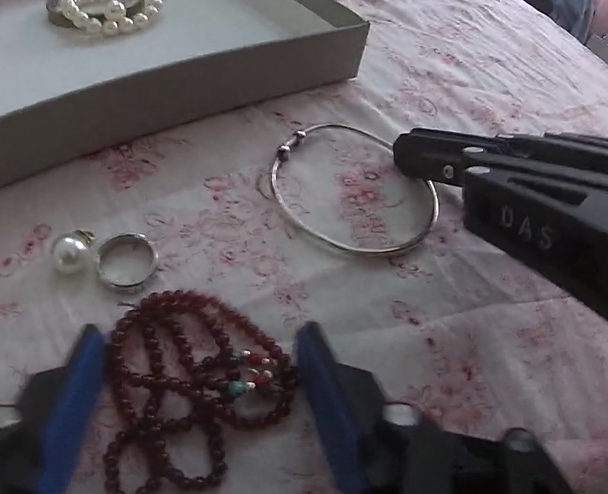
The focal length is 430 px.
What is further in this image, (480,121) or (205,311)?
(480,121)

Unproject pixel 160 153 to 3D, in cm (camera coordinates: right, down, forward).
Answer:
(-5.8, -3.8, 16.4)

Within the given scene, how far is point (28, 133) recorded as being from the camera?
125mm

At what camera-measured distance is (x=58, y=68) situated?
18.3 centimetres

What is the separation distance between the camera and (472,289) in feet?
0.527

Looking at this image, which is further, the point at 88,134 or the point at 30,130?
the point at 88,134

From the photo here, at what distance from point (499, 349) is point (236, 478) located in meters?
0.105

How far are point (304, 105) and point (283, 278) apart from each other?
9.7 cm

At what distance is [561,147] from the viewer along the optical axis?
15.1cm

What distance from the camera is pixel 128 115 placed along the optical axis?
15.1 centimetres

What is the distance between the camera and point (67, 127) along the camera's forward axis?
0.136m

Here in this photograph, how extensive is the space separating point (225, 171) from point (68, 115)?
0.214ft

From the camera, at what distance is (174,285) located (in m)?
0.133

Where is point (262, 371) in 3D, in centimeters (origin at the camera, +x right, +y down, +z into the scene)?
(-1.1, 3.6, 11.9)

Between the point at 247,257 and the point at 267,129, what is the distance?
0.069 metres

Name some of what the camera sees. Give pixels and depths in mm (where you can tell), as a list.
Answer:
- grey tray [79,123]: 138 mm
- silver ring [128,260]
- dark red bead necklace [187,389]
- pearl earring [72,252]: 122 mm
- pearl bracelet [110,4]

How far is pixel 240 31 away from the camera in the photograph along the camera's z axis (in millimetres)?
232

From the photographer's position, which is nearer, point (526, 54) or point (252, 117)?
point (252, 117)
